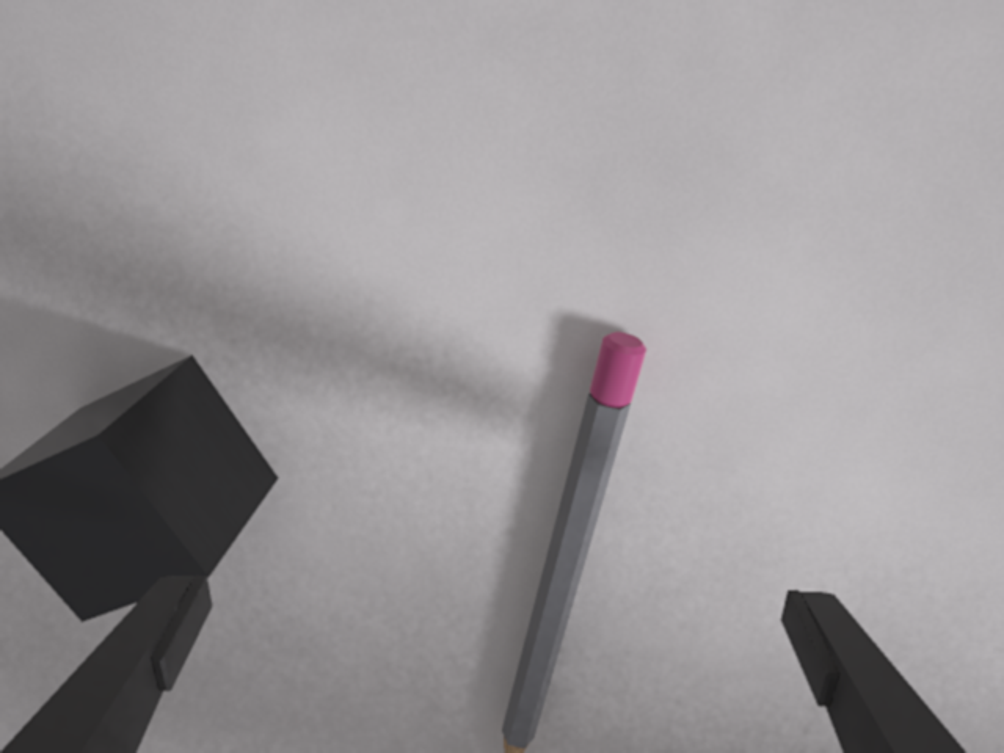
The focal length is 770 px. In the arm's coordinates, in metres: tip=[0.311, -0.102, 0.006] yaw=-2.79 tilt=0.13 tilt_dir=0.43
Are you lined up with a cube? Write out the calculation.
Cube: at (134, 490)
Where the gripper would land: (524, 464)
Offset right in the picture ≈ -0.065 m
Offset up in the picture ≈ 0.008 m, ignoring height (the point only appears below the landing spot because of the viewpoint)
Picture right, in the arm's axes = (cos(yaw), sin(yaw)) = (cos(-2.79), sin(-2.79)) = (-0.939, -0.344)
Picture up, in the arm's axes = (-sin(yaw), cos(yaw)) = (0.344, -0.939)
Move = offset right × picture right + offset up × picture up = -0.065 × (-0.939, -0.344) + 0.008 × (0.344, -0.939) = (0.064, 0.015) m
Goal = tip + move = (0.311, -0.102) + (0.064, 0.015) = (0.375, -0.087) m
Distance to move = √(0.064² + 0.015²) = 0.066 m
Lined up (within 0.02 m)? 0.066 ≥ 0.02, so no
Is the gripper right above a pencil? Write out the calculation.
Pencil: at (573, 531)
Where the gripper would land: (524, 464)
Offset right in the picture ≈ 0.011 m
Offset up in the picture ≈ -0.010 m
Picture right, in the arm's axes = (cos(yaw), sin(yaw)) = (cos(-2.79), sin(-2.79)) = (-0.939, -0.344)
Picture up, in the arm's axes = (-sin(yaw), cos(yaw)) = (0.344, -0.939)
Move = offset right × picture right + offset up × picture up = 0.011 × (-0.939, -0.344) + (-0.010) × (0.344, -0.939) = (-0.014, 0.006) m
Goal = tip + move = (0.311, -0.102) + (-0.014, 0.006) = (0.297, -0.096) m
Distance to move = √((-0.014)² + 0.006²) = 0.015 m
Lined up (within 0.02 m)? 0.015 < 0.02, so yes
